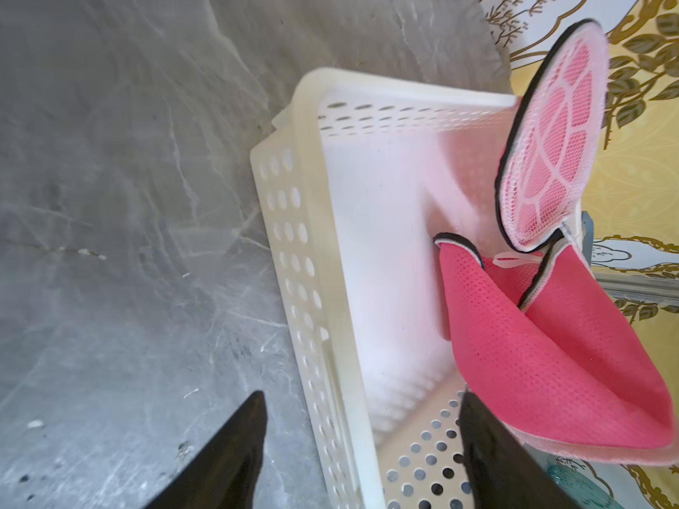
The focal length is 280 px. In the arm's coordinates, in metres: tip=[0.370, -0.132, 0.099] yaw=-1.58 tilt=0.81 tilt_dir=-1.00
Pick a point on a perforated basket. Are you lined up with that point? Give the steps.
Perforated basket: pixel (374, 166)
Going straight down, the gripper lands at: (251, 331)
Offset right in the image ≈ 0.097 m
Offset up in the image ≈ 0.102 m
Image right, in the arm's axes = (cos(yaw), sin(yaw)) = (cos(-1.58), sin(-1.58)) = (-0.009, -1.000)
Image up, in the arm's axes = (-sin(yaw), cos(yaw)) = (1.000, -0.009)
Move = offset right · image right + offset up · image up = 0.097 · (-0.009, -1.000) + 0.102 · (1.000, -0.009) = (0.101, -0.098) m
Target = tip + move = (0.370, -0.132) + (0.101, -0.098) = (0.471, -0.230) m
Distance to move = √(0.101² + (-0.098)²) = 0.141 m
Lined up (within 0.02 m)? 0.141 ≥ 0.02, so no
